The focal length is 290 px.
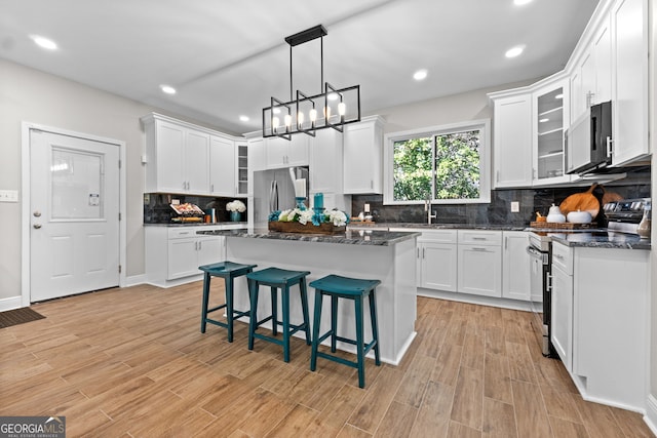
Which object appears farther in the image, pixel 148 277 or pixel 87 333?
pixel 148 277

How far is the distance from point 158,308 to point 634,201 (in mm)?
4498

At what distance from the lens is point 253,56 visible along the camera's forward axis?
3189 millimetres

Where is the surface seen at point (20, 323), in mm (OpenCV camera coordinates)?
(-2982, 1012, 2826)

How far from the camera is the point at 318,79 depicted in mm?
3715

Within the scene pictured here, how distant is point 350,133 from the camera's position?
14.6 ft

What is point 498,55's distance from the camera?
3133 millimetres

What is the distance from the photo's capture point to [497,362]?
2.09 meters

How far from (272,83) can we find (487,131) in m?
2.90

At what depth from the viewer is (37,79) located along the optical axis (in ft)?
11.2

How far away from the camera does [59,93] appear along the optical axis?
360 centimetres

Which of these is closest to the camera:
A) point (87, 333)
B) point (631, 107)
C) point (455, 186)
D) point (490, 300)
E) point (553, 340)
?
point (631, 107)

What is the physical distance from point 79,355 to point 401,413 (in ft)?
7.71

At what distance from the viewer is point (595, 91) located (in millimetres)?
2195

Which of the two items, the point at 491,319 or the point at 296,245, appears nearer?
the point at 296,245

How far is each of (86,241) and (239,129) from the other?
10.8 feet

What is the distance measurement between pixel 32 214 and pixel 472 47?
5.23 meters

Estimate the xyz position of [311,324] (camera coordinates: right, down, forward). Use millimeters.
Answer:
(-140, 877, 2424)

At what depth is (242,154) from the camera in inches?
222

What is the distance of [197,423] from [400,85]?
398 centimetres

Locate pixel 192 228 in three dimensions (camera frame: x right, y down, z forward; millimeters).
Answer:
(-2087, 142, 4484)

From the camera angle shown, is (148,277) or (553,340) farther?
(148,277)

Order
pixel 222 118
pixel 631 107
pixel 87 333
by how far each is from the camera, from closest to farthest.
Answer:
pixel 631 107
pixel 87 333
pixel 222 118
